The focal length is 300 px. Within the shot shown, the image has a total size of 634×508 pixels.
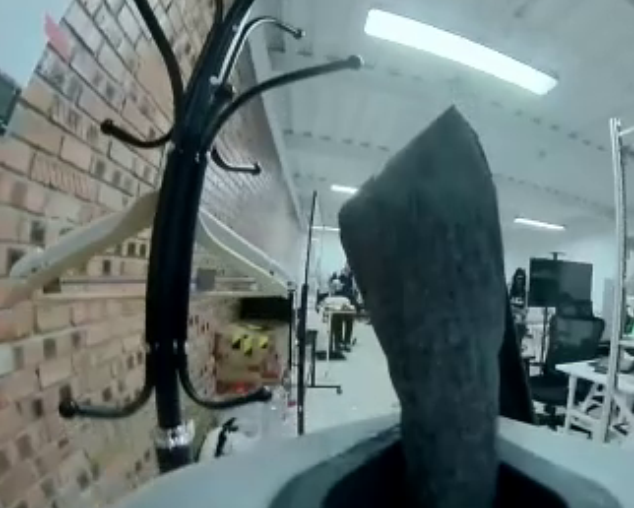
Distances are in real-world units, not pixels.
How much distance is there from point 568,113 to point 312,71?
110.18 inches

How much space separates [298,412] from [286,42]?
8.421ft

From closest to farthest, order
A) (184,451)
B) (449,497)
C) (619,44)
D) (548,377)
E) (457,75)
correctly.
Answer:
(449,497)
(184,451)
(619,44)
(548,377)
(457,75)

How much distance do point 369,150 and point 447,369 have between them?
12.892 ft

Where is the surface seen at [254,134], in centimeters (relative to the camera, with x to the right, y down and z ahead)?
(-47.4, -84.5, 220.5)

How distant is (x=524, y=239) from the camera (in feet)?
12.20

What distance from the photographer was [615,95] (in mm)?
1407

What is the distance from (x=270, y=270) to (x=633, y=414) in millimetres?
1310

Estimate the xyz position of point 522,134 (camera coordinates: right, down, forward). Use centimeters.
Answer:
(200.0, -130.7, 244.6)

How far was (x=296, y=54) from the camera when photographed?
7.352 ft

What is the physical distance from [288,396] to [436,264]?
8.102 feet

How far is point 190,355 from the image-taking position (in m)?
1.51

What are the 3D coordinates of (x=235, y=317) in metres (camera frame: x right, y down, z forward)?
(-0.621, 0.466, 2.323)

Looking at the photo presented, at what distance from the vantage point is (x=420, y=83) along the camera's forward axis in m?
2.24

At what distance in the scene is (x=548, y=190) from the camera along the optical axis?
11.174 ft

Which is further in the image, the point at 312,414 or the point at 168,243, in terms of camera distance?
the point at 312,414

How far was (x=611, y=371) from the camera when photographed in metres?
0.70

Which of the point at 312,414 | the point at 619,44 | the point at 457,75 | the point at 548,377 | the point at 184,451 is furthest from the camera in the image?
the point at 312,414

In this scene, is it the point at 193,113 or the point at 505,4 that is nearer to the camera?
the point at 193,113

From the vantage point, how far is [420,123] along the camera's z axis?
2855mm

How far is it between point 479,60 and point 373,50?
95.9 cm

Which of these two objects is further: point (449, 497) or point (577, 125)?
point (577, 125)

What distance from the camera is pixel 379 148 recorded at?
3.63m
